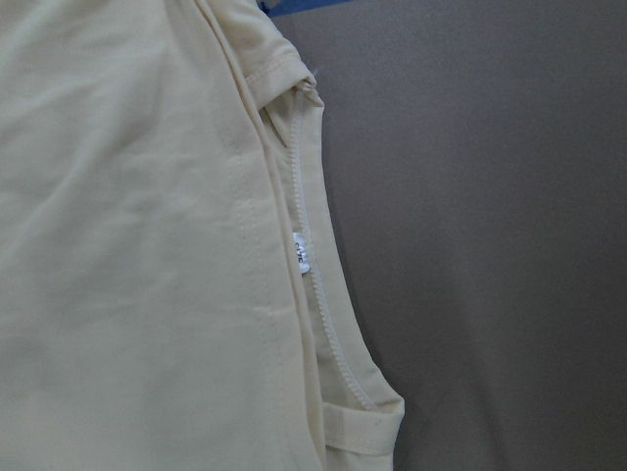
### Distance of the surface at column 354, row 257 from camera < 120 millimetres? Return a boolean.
false

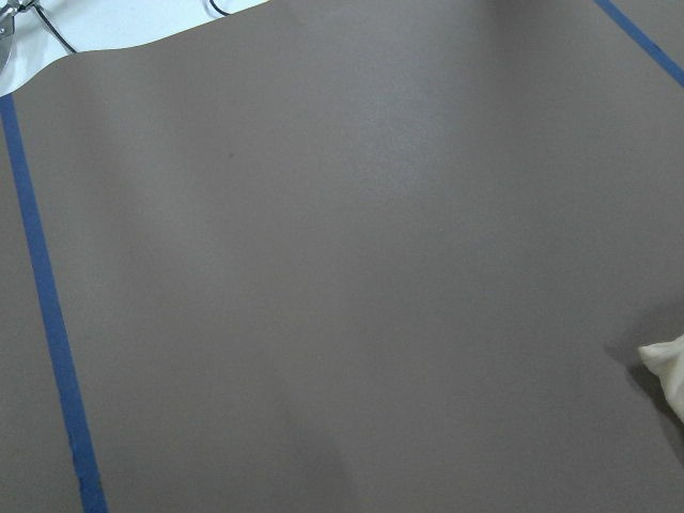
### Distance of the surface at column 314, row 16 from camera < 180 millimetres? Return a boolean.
false

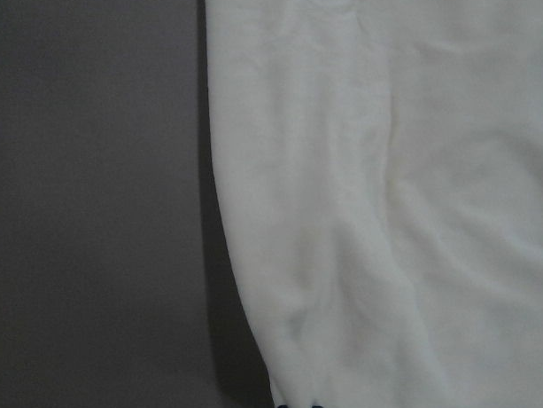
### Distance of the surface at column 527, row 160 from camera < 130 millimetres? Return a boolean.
false

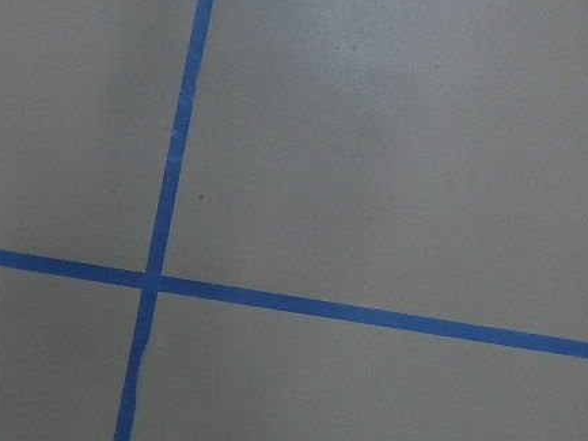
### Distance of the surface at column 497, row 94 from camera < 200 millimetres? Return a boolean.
false

